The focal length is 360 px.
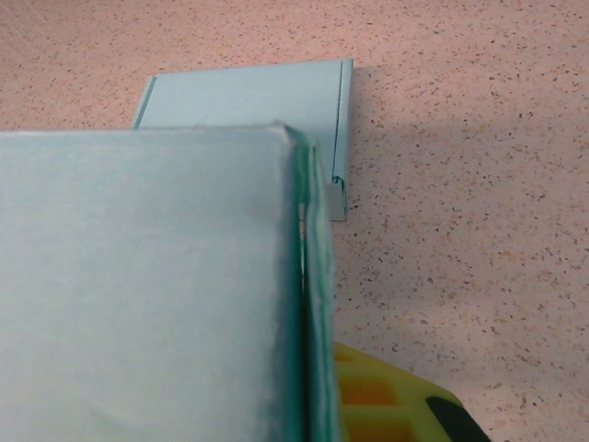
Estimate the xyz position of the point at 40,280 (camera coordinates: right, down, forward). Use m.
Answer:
(-0.047, 0.010, 0.066)

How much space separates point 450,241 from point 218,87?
7.30 inches

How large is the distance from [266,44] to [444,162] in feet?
0.65

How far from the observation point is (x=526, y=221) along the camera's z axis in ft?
0.70

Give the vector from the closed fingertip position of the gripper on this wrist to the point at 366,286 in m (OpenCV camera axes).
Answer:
(0.040, 0.002, 0.120)

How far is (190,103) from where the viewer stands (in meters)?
0.25

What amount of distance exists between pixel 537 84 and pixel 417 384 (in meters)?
0.27

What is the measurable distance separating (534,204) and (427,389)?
0.647 feet

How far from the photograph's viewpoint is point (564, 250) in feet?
0.66

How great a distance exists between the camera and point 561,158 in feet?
0.74

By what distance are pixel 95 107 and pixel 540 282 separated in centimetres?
38.0

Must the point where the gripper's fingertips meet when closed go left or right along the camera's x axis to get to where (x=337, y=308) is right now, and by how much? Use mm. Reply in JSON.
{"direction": "right", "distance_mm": 23}

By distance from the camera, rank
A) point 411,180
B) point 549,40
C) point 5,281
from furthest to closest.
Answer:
point 549,40
point 411,180
point 5,281

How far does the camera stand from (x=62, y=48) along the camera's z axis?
1.293 feet

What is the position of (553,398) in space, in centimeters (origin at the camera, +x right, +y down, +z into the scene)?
(12.4, 8.3, 17.2)

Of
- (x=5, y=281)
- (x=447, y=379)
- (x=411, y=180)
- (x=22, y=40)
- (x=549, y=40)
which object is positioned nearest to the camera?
(x=5, y=281)

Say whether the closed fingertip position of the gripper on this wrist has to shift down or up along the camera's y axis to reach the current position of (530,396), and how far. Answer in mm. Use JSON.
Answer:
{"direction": "down", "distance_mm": 49}

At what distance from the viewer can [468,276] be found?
0.20 m

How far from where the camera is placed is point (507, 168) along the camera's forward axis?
0.754 feet

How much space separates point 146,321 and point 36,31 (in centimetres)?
51.6

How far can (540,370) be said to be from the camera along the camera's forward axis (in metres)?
0.18

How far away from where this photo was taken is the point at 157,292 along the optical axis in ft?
0.21

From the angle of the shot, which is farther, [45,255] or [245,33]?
[245,33]

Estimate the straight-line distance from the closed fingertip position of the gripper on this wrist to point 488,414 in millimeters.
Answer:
135

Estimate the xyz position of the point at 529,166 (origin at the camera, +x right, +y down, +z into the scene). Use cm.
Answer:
(14.9, -3.7, 22.7)

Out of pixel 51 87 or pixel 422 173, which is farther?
pixel 51 87

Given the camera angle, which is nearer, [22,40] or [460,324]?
[460,324]
